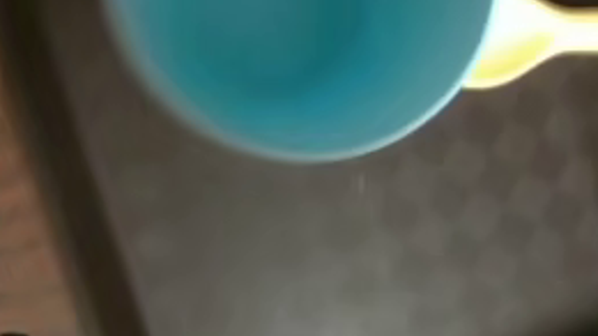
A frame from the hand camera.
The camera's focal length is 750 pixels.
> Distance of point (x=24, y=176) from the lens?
21.5cm or so.
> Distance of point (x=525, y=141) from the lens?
23.7cm or so.
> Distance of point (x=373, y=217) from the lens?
23.1cm or so.
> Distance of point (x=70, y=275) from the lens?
22.0cm or so.
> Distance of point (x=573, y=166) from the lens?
24.0cm or so.
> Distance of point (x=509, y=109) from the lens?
23.5cm or so.
